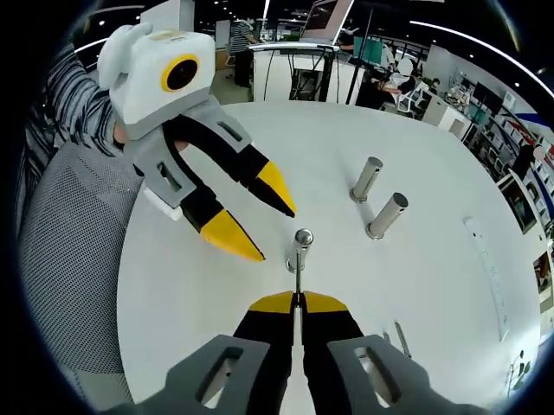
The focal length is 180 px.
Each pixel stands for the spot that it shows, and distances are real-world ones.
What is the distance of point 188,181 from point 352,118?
0.440 m

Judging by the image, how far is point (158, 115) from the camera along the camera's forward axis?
0.086m

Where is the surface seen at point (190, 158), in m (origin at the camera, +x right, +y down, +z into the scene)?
(-0.162, -0.089, 0.266)

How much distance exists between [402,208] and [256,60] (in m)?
2.009

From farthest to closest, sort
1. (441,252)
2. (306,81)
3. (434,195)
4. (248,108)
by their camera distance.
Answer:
(306,81) > (248,108) > (434,195) > (441,252)

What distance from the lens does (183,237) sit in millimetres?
184

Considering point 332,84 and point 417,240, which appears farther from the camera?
point 332,84

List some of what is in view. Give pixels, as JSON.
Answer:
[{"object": "cotter pin", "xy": [298, 268]}]

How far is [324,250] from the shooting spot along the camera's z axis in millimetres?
191

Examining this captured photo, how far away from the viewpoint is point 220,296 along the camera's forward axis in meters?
0.152

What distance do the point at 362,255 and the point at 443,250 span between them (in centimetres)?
15.2

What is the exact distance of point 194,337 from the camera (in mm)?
124

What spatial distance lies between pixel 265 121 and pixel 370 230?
0.296 metres

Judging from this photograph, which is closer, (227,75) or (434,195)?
(434,195)

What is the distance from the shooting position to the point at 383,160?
1.003 ft

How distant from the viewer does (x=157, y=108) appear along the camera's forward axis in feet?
0.258

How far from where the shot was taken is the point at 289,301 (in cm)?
9.7

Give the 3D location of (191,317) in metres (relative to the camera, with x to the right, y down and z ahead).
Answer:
(-0.092, 0.101, 0.135)
